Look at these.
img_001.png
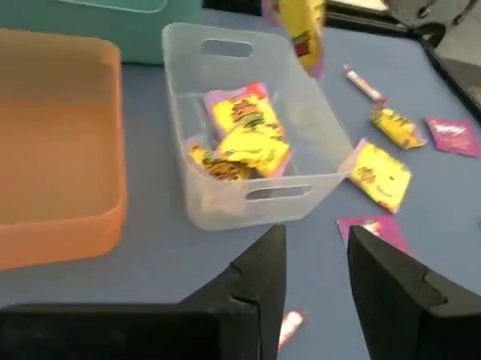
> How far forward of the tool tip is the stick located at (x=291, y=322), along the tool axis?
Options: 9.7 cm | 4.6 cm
9.7 cm
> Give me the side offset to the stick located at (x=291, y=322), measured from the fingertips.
1.0 cm to the left
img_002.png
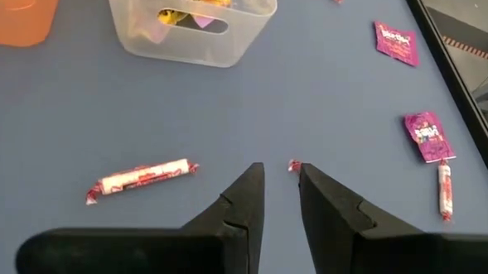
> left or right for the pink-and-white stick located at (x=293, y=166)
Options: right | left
right
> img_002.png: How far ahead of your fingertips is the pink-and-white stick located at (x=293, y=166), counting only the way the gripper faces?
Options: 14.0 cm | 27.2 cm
14.0 cm
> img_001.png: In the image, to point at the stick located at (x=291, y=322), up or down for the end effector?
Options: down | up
down
